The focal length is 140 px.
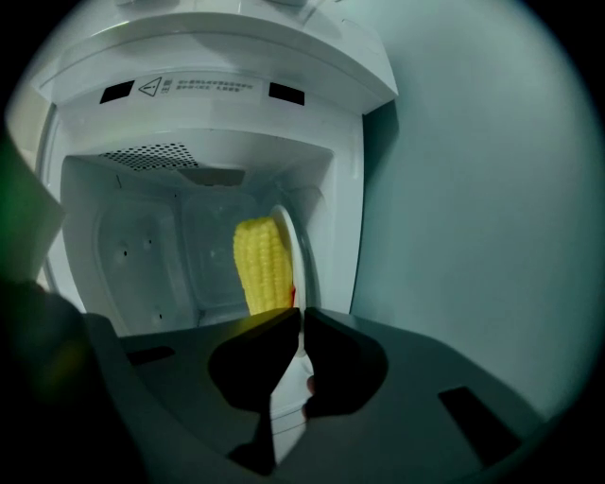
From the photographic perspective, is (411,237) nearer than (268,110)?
No

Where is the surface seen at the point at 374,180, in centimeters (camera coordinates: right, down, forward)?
(6.4, -5.2, 11.4)

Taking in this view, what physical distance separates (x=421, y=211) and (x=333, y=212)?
0.208 feet

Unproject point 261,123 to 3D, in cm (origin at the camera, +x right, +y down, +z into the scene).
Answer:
(-2.3, -6.5, 6.6)

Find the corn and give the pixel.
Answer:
(262, 264)

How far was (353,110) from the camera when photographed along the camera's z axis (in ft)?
0.262

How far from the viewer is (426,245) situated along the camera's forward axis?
0.265 ft

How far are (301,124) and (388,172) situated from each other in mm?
77

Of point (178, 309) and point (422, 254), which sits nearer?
point (422, 254)

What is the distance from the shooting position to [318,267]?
0.121m

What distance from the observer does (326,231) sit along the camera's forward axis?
0.108 metres

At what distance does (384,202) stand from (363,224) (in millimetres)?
30

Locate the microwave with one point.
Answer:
(228, 56)

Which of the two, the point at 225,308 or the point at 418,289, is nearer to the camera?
the point at 418,289

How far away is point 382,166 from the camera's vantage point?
0.105 meters

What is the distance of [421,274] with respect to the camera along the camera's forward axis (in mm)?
85

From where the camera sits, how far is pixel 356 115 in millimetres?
83

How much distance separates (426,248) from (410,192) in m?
0.041

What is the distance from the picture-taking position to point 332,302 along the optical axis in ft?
0.391

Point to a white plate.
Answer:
(297, 258)
